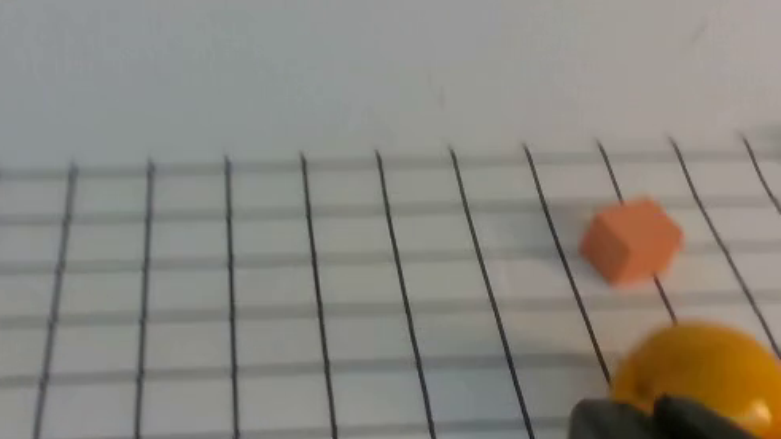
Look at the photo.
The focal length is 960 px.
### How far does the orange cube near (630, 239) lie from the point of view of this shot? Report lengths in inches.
22.2 inches.

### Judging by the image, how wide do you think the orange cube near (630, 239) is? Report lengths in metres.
0.054 metres.

